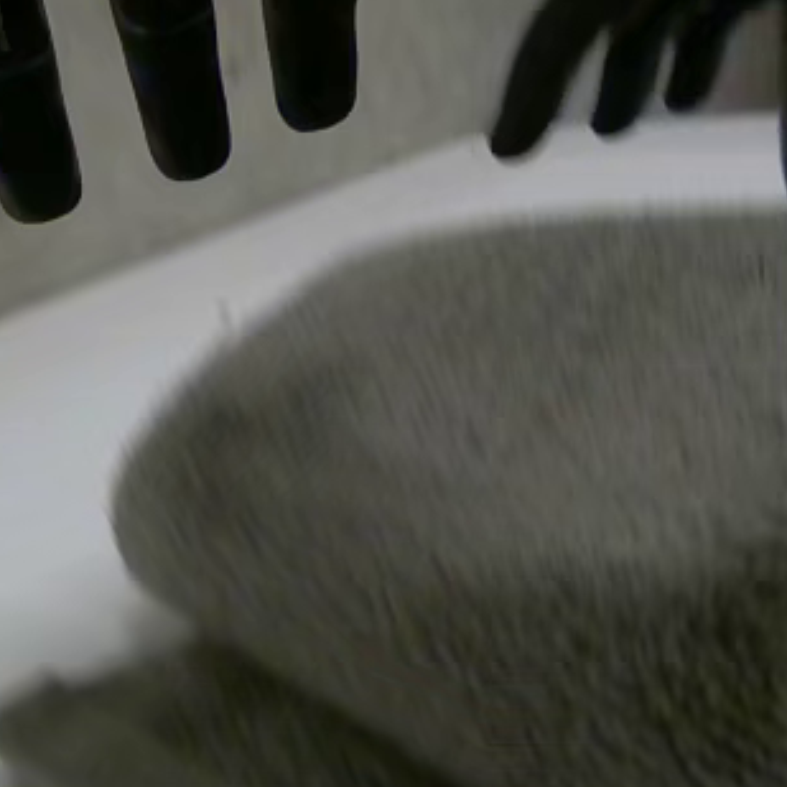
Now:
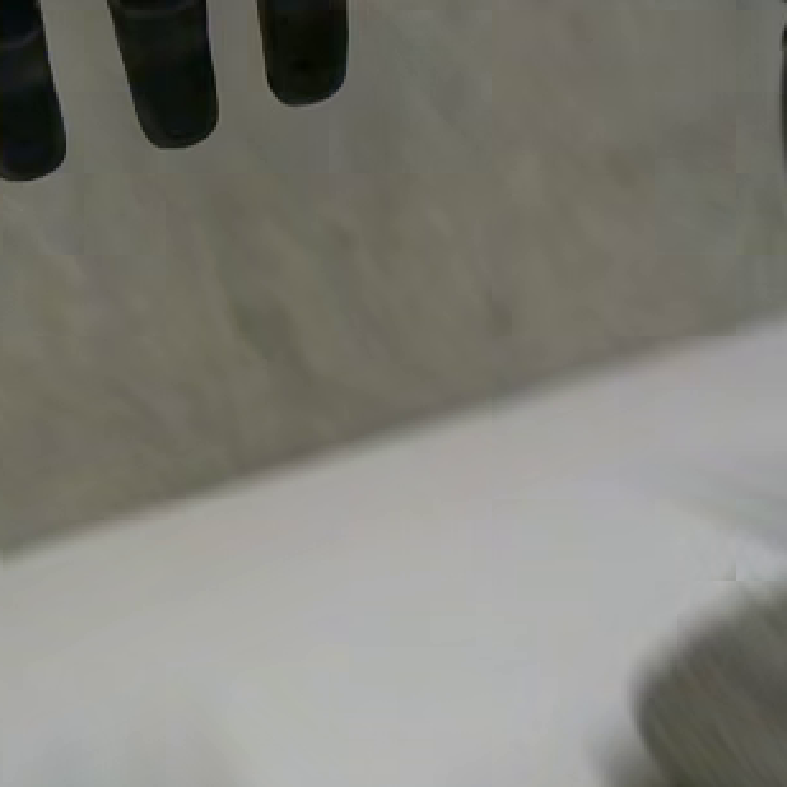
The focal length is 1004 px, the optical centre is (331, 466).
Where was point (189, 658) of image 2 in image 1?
out of view
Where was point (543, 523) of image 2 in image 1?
[56, 425]
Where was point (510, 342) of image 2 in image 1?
[19, 238]
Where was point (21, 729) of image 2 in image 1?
out of view
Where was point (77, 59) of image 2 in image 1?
out of view
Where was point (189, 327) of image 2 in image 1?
out of view
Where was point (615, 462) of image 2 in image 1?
[146, 348]
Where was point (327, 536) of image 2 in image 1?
out of view
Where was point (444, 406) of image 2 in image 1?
out of view
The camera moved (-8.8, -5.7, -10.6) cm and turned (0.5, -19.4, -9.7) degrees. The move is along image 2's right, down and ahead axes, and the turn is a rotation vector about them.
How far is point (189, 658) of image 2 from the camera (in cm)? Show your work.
Match in image 1: out of view, so can't triangulate
Estimated depth ≈ 53.4 cm
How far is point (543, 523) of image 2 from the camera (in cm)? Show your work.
Match in image 1: (56, 425)
Lens distortion: small
With the camera's turn undone = (56, 425) rotated by (-0.5, 19.4, 9.7) degrees = (411, 419)
Disparity in x = 411 - 543 = -132 px
Pixels from centre = 411 - 331 = 80 px
Depth = (focal length × move right - pixels from centre × move ahead) / disparity = (1004 × (-8.8) - 80 × (-10.6)) / (-132) = (-8835.2 - (-848)) / (-132) = -7987.2 / (-132) = 60.5 cm
